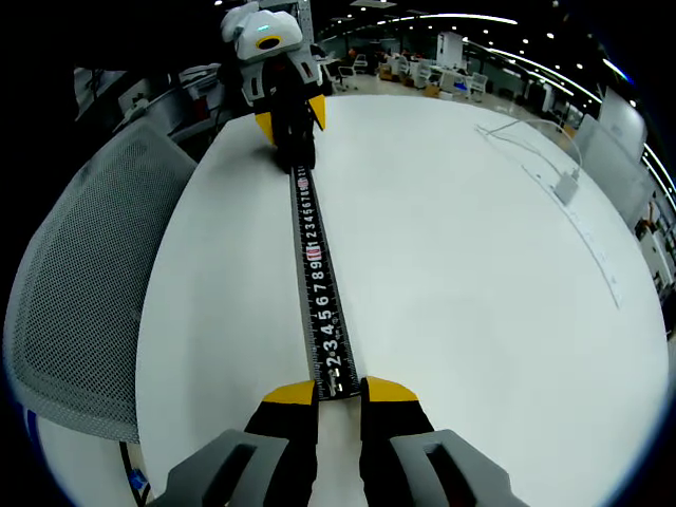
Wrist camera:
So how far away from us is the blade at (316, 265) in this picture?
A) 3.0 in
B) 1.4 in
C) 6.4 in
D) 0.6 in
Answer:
C
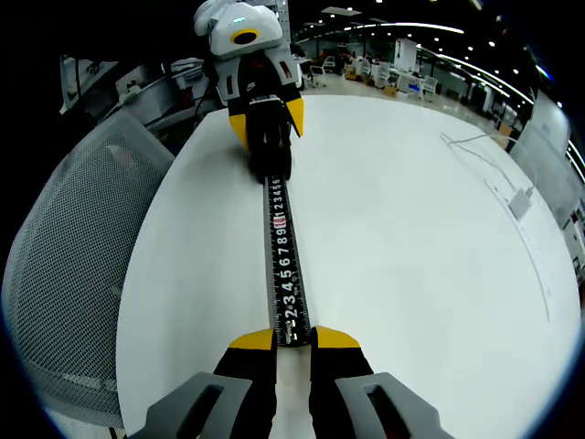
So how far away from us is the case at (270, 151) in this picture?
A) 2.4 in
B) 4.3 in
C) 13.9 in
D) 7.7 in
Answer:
D
